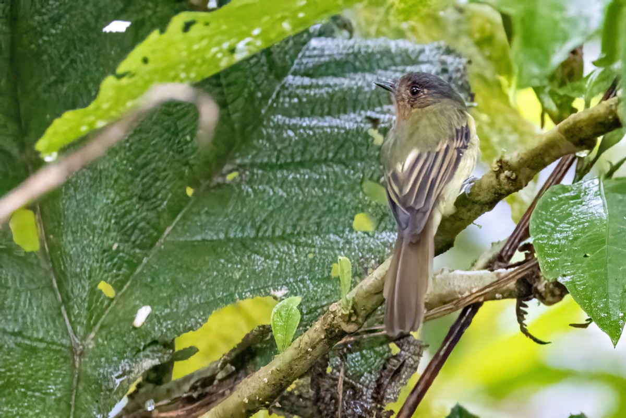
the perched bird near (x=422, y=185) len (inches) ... 5
